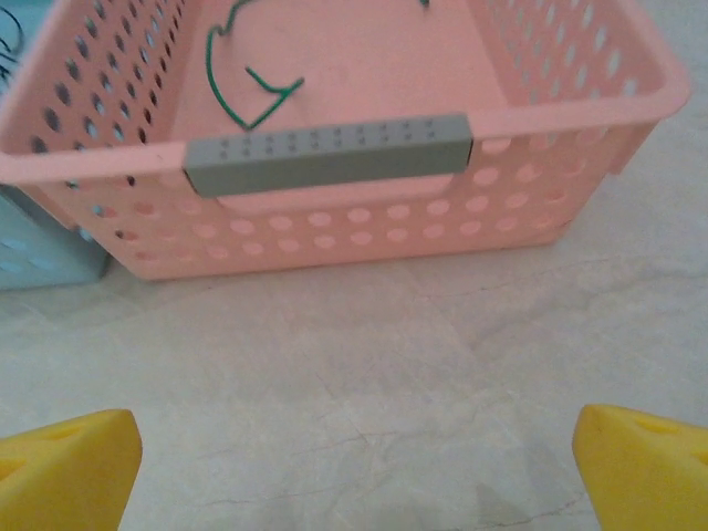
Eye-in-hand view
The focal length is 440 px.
How long is the grey dotted strip in reality in centimetres? Tell me briefly.
=> My estimate is 7.8 cm.
Looking at the picture, what's the actual width of the grey dotted strip in centimetres? Tell me briefly.
=> Close to 1.6 cm.
Find the distance between the grey dotted strip and the camera. I need it in centimetres. Tell me briefly.
=> Its depth is about 11.7 cm.
depth from camera for the blue basket
I need it in centimetres. Tell me briefly.
=> The depth is 18.0 cm.
